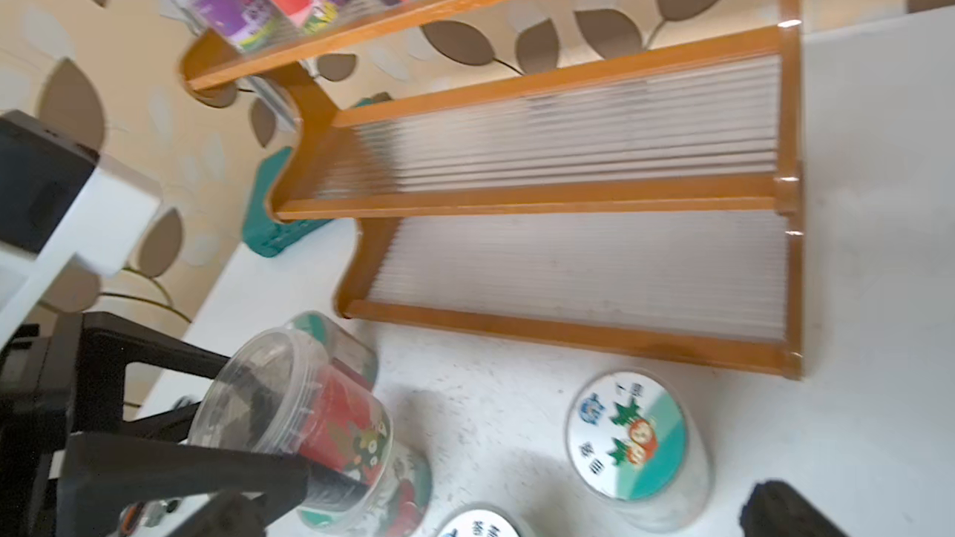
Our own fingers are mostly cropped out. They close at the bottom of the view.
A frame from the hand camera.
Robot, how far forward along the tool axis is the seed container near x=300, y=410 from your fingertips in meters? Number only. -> 0.085
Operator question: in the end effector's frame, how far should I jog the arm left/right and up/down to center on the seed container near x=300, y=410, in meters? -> left by 0.077, then down by 0.059
